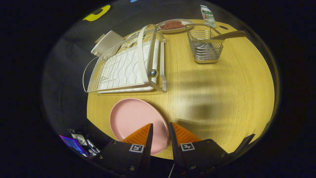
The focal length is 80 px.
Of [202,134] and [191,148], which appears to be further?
[202,134]

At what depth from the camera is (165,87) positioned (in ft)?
0.699

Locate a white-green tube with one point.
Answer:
(207,16)

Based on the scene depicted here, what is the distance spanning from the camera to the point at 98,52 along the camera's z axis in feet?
0.992

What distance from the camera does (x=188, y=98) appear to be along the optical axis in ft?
0.599

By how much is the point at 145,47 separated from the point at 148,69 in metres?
0.241

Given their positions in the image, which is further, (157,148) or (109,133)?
(109,133)

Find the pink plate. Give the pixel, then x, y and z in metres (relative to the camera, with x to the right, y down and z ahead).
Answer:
[133, 121], at (-0.081, 0.100, 0.221)

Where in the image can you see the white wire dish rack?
(128, 64)

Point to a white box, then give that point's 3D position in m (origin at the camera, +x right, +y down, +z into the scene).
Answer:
[105, 43], at (-0.313, -0.323, 0.299)

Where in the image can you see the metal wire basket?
(205,47)

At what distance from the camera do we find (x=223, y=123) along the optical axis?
5.04 inches

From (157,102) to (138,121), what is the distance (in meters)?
0.084

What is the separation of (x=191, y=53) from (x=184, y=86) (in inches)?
5.22

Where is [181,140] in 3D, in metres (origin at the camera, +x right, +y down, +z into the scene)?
(0.026, 0.069, 0.083)

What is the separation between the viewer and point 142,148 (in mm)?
62

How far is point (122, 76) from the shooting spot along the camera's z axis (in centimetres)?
29.5

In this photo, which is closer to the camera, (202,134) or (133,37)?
(202,134)

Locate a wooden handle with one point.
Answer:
[232, 34]

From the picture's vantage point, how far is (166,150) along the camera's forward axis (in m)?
0.161

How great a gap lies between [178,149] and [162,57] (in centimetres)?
26.3

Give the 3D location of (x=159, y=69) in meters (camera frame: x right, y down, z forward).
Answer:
(-0.003, -0.082, 0.243)

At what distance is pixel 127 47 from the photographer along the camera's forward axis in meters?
0.364
